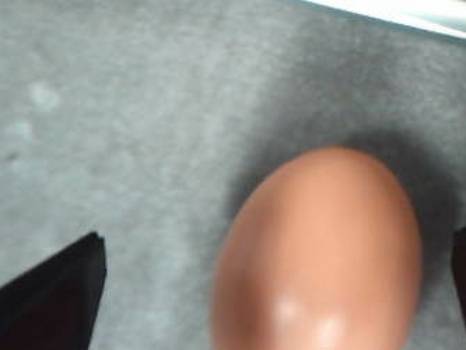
Straight-line range from the fingertips to the egg @ (316, 287): ten millimetres.
